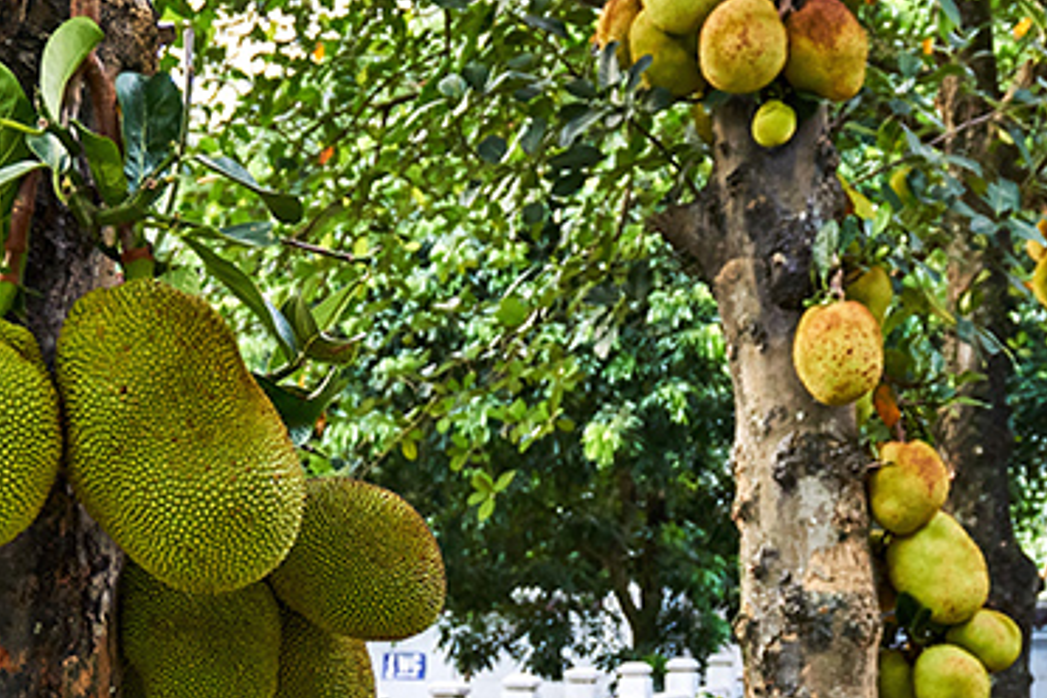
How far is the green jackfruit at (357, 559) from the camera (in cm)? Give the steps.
Endpoints: (269, 579), (446, 579)
Real size ≈ 11.5 cm
Size in pixels = 446 - 269 = 177 px
Focal length ≈ 1960 px
Depth = focal length · real size / size in pixels = 1960 · 11.5 / 177 = 127.3 cm
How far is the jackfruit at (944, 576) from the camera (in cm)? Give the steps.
Endpoints: (898, 538), (962, 623)
Real size ≈ 28.5 cm
Size in pixels = √((962 - 898)² + (623 - 538)²) = 106 px
Depth = focal length · real size / size in pixels = 1960 · 28.5 / 106 = 527.0 cm
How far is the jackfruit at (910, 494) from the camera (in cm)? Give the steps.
Endpoints: (911, 441), (911, 535)
Real size ≈ 25.6 cm
Size in pixels = 535 - 441 = 94 px
Depth = focal length · real size / size in pixels = 1960 · 25.6 / 94 = 533.8 cm
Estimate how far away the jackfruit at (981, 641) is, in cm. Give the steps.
Endpoints: (952, 627), (1008, 667)
Real size ≈ 18.6 cm
Size in pixels = √((1008 - 952)² + (667 - 627)²) = 69 px
Depth = focal length · real size / size in pixels = 1960 · 18.6 / 69 = 528.3 cm
